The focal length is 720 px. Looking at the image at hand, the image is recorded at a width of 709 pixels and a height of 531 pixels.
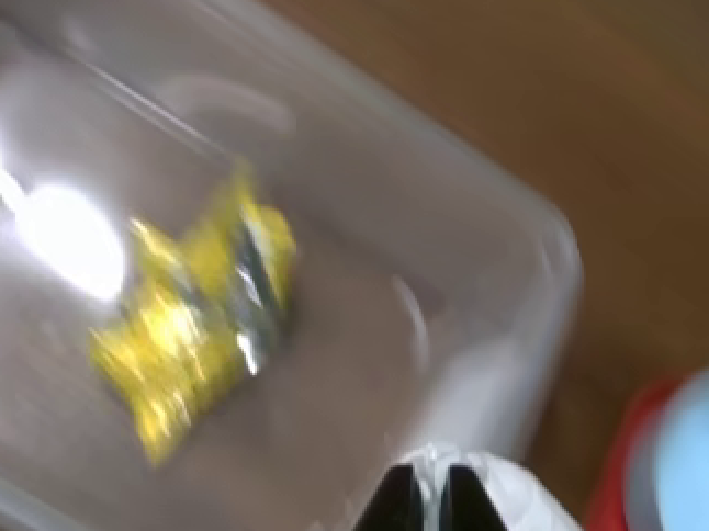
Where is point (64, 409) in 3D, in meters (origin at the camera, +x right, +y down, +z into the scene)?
(-0.116, 0.058, 0.305)

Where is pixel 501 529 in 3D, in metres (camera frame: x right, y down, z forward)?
(0.015, 0.028, 0.074)

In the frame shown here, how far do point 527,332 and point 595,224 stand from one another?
164mm

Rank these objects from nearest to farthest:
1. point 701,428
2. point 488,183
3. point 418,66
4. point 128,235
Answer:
1. point 488,183
2. point 128,235
3. point 701,428
4. point 418,66

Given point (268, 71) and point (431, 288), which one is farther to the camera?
point (431, 288)

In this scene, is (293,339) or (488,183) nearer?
(488,183)

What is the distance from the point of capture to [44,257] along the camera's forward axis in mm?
323

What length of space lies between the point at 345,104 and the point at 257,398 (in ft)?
0.44

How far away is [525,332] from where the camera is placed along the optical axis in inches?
10.45

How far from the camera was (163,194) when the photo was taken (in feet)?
1.13

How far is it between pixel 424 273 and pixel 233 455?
0.401 ft

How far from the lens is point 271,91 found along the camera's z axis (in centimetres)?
30.2

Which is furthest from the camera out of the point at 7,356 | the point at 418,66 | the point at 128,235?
the point at 418,66

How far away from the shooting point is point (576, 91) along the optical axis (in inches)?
17.08

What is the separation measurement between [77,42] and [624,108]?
31.6 cm

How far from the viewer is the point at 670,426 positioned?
31.4 cm

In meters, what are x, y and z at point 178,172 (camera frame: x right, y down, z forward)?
(-0.083, -0.045, 0.351)

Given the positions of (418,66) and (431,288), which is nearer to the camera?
(431,288)

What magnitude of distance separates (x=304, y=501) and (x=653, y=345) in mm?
209

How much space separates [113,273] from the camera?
327 millimetres

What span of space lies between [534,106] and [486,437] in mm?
244

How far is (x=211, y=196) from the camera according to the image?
13.82 inches

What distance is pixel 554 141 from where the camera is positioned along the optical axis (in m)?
0.41
